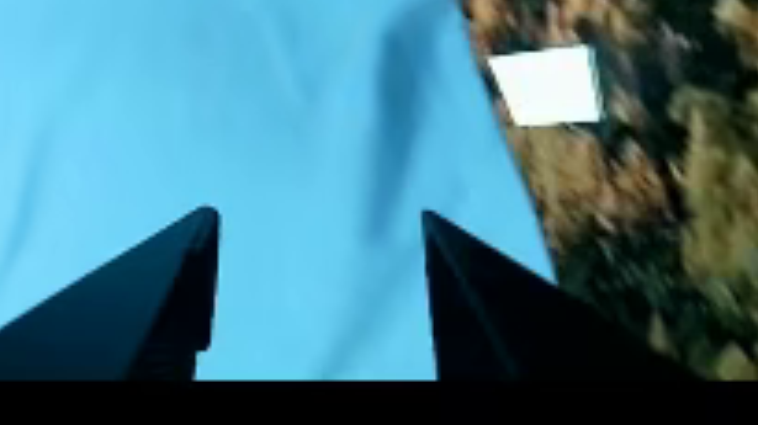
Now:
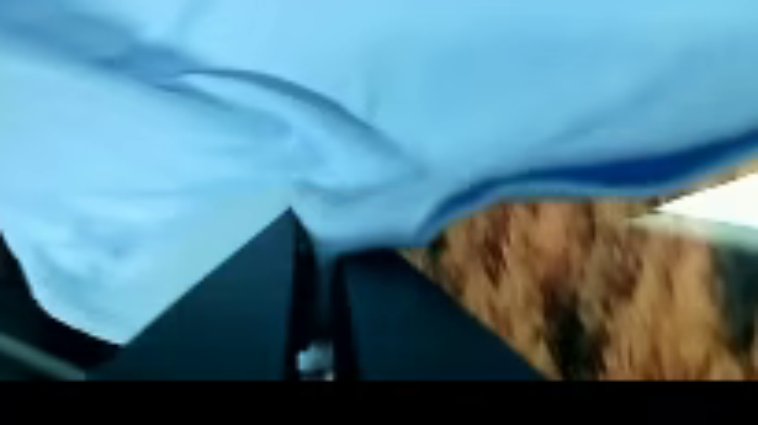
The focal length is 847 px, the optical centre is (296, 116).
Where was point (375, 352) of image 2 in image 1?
on the gripper
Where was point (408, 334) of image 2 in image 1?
on the gripper
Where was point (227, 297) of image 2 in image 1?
on the gripper
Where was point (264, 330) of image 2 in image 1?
on the gripper
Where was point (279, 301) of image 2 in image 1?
on the gripper
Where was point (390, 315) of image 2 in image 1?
on the gripper
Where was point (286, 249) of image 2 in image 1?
on the gripper
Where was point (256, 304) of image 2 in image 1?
on the gripper
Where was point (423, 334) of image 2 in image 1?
on the gripper
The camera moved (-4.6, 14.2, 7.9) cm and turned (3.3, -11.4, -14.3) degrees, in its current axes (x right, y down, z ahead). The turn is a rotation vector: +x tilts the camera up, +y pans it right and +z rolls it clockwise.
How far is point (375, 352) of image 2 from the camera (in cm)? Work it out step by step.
In image 1: it moves with the camera, so can't triangulate
Depth by eye ≈ 10.9 cm
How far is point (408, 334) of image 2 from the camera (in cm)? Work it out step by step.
In image 1: it moves with the camera, so can't triangulate
Depth by eye ≈ 10.9 cm
